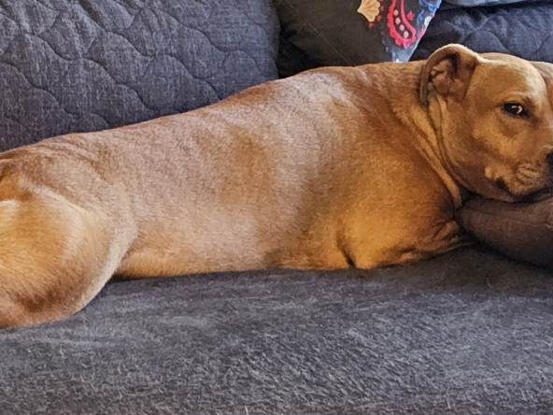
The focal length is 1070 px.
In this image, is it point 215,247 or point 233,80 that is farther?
point 233,80

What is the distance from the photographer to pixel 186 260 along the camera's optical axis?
185 centimetres

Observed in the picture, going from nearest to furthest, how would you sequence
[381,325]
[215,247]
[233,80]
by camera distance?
1. [381,325]
2. [215,247]
3. [233,80]

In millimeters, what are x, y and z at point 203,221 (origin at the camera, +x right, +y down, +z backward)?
(-127, 23, -1846)

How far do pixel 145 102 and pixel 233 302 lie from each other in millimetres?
575

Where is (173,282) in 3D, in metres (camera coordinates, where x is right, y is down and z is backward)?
(-0.17, 0.13, -1.80)

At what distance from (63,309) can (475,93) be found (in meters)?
0.87

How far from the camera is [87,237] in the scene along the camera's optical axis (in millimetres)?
1647

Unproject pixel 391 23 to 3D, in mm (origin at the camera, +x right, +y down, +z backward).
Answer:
(237, -383, -2283)

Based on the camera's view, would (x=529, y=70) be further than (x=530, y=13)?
No

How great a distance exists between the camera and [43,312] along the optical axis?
1.58 m

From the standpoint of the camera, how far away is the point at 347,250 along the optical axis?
2.00 meters

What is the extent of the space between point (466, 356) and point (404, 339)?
0.09 meters

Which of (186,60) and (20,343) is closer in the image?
(20,343)

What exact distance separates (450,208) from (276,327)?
65cm

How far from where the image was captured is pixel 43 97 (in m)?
1.98

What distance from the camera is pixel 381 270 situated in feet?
6.40

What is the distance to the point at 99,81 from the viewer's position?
2.02 m

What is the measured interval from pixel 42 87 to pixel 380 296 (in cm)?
74

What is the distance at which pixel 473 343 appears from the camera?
1.53 m

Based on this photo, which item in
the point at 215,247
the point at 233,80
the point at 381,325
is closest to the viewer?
the point at 381,325

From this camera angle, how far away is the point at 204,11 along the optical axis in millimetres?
2184

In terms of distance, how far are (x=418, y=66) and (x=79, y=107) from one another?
26.2 inches
